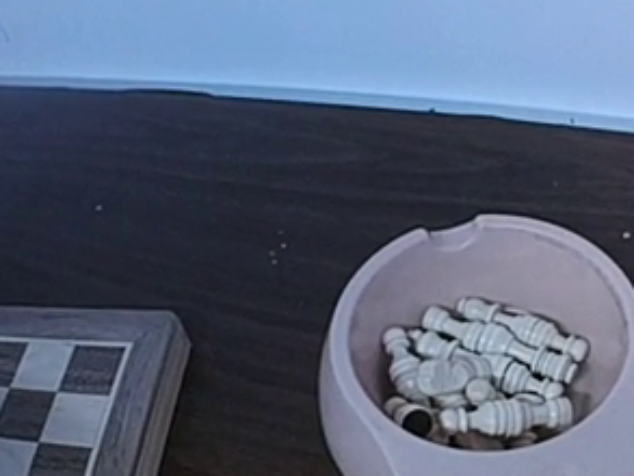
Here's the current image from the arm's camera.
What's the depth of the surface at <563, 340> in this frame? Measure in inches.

13.1 in

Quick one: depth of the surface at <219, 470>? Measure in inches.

13.2 in

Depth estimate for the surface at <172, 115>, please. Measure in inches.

22.1 in

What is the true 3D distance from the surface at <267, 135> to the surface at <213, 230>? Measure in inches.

3.8 in

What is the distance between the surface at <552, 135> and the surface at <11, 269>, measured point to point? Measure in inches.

14.7 in

